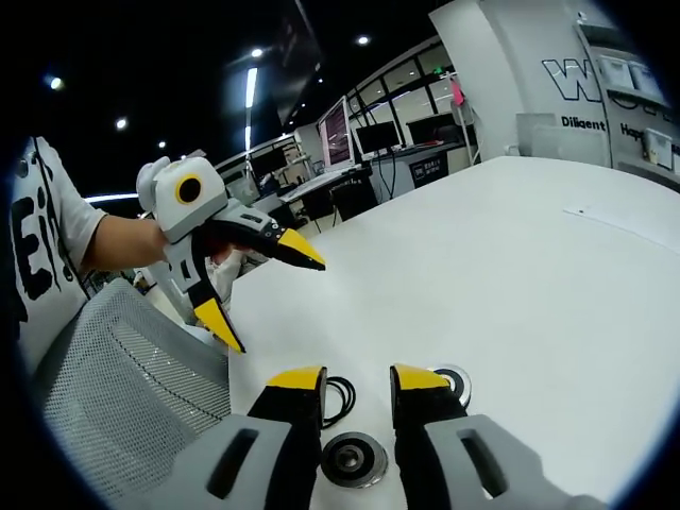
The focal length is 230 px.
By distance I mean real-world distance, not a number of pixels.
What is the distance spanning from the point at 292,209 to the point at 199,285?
3874 millimetres

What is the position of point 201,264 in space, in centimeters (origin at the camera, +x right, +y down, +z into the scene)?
(-13.4, 0.3, 17.1)

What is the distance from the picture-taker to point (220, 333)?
137 mm

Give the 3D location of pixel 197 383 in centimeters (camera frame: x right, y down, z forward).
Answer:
(-17.6, 14.0, 18.7)

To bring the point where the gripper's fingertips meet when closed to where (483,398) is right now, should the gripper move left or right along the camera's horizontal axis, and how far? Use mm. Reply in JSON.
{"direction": "right", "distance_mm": 90}

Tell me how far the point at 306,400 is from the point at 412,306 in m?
0.174

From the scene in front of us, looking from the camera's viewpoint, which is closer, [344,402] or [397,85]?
[344,402]

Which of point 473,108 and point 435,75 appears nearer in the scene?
point 473,108

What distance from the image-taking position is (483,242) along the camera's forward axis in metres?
0.282

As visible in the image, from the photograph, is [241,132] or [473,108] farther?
[241,132]

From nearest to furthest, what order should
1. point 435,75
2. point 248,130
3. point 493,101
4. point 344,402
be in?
1. point 344,402
2. point 493,101
3. point 435,75
4. point 248,130

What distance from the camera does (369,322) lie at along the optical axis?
0.767 feet

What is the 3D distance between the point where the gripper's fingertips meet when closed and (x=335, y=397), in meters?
0.067

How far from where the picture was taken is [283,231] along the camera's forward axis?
20.0 cm

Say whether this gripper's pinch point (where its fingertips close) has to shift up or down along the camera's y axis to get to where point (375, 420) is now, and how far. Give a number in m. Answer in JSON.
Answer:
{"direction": "down", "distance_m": 0.055}

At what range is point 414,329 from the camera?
20.2cm

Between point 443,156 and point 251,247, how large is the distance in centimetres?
226.8

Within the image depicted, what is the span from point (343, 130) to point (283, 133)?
4.775 meters

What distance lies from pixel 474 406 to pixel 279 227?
0.219 meters

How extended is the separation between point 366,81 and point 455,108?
8.584ft

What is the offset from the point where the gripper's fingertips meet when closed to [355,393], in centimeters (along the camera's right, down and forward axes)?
(0.0, 4.6, 3.6)

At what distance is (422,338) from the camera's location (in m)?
0.189

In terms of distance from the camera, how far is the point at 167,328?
0.657ft

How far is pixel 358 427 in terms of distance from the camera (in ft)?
0.436

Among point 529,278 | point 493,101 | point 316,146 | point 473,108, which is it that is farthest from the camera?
point 316,146

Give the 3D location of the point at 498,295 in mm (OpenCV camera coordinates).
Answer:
(152, 35, 192)

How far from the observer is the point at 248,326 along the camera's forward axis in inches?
11.78
